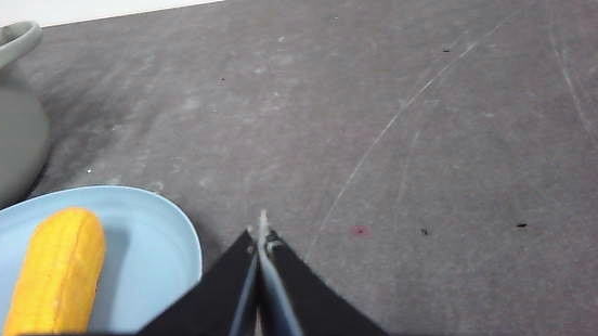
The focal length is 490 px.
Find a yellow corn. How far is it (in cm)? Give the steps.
Pixel: (52, 299)
Endpoints: (22, 268), (95, 288)
Size in pixels = √((95 - 22)² + (288 - 268)²) = 76 px
Real size ≈ 4.0 cm
Distance = focal length · real size / size in pixels = 490 · 4.0 / 76 = 25.8 cm
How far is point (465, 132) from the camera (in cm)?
36.3
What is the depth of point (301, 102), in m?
0.45
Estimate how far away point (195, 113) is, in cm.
47.1
